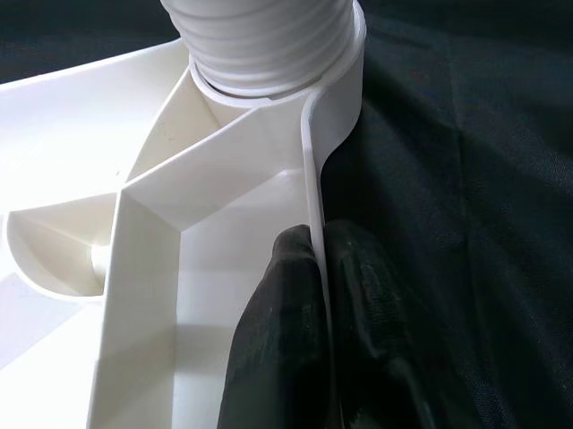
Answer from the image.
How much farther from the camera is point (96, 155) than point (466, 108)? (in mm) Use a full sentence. Point (96, 155) is farther from the camera than point (466, 108) by 36mm.
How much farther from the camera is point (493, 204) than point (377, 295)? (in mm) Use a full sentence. Point (493, 204) is farther from the camera than point (377, 295) by 64mm.
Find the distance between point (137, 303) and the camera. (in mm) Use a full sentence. The distance between the camera and point (137, 303) comes out to 121mm.
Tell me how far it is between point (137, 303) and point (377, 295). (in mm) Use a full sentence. Point (137, 303) and point (377, 295) sit about 90mm from each other.
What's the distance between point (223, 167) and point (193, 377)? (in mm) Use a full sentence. Point (223, 167) and point (193, 377) sit about 76mm from each other.
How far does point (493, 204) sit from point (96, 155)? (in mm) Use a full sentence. Point (96, 155) and point (493, 204) sit about 179mm from each other.
